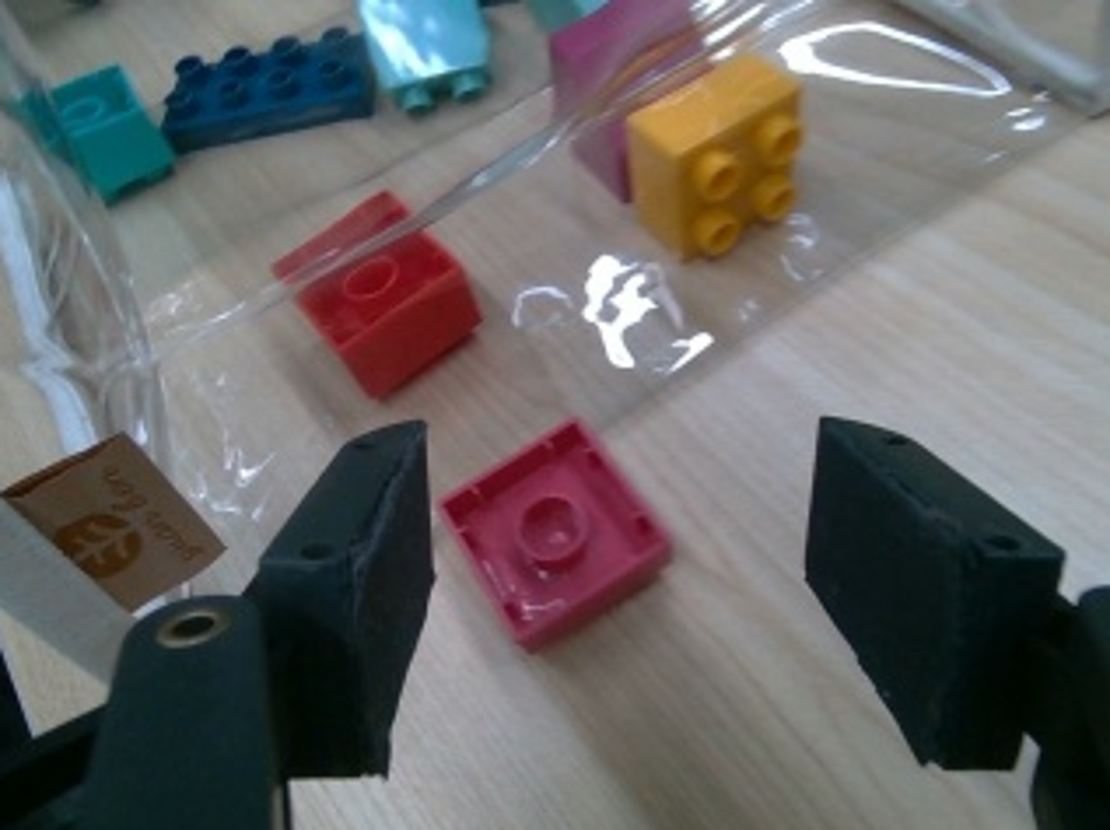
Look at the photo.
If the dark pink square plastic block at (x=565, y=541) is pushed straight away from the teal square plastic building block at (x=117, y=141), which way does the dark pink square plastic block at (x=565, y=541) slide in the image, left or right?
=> right
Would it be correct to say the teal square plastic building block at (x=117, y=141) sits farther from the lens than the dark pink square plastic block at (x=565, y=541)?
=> yes
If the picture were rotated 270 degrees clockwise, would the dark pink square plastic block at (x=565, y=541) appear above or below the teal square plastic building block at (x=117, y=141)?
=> above
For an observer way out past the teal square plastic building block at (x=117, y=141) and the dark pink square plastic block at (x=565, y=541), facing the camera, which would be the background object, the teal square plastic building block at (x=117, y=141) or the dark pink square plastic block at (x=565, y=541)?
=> the dark pink square plastic block
